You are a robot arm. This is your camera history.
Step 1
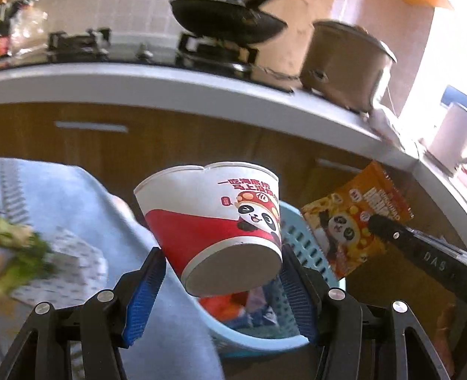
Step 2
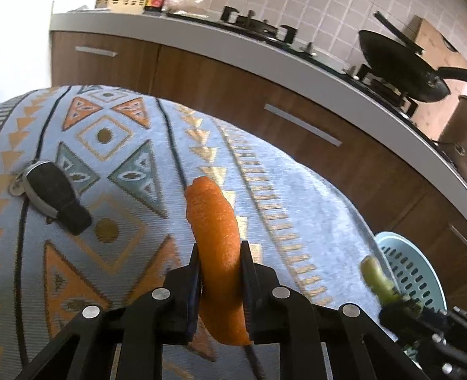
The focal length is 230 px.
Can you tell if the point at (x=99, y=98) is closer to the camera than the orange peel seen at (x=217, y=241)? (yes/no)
no

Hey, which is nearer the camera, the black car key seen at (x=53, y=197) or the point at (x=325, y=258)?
the black car key seen at (x=53, y=197)

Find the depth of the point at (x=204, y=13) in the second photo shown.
70.8 cm

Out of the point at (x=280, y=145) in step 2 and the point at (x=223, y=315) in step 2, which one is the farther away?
the point at (x=280, y=145) in step 2

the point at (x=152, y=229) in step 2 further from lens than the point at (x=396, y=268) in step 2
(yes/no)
no

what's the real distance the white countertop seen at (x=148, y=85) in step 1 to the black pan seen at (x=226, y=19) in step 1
25.2 cm

